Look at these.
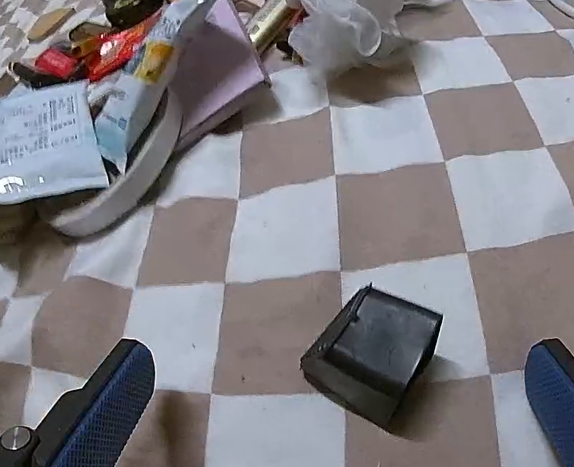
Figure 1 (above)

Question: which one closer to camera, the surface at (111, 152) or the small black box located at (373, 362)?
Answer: The small black box located at (373, 362)

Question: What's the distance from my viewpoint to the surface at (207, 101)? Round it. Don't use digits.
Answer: Nineteen centimetres

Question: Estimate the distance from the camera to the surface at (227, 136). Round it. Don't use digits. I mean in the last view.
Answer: Nineteen centimetres

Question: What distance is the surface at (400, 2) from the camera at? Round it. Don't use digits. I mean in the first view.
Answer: Sixteen centimetres

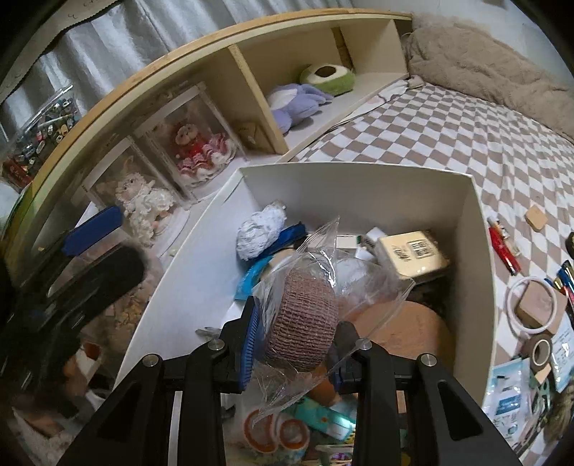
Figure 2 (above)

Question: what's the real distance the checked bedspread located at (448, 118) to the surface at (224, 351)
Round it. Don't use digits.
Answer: Sixty-four centimetres

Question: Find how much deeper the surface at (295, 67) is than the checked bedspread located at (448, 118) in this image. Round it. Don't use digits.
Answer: Nineteen centimetres

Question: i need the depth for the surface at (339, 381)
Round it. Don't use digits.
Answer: Seven centimetres

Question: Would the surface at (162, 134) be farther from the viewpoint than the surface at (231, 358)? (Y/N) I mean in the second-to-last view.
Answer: Y

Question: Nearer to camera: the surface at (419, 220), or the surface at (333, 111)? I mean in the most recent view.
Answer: The surface at (419, 220)

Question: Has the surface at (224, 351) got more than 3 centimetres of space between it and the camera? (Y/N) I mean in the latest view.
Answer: Y

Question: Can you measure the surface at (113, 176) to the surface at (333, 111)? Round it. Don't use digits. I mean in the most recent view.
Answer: Fifty-three centimetres

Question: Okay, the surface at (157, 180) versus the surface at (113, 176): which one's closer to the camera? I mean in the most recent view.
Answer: The surface at (113, 176)

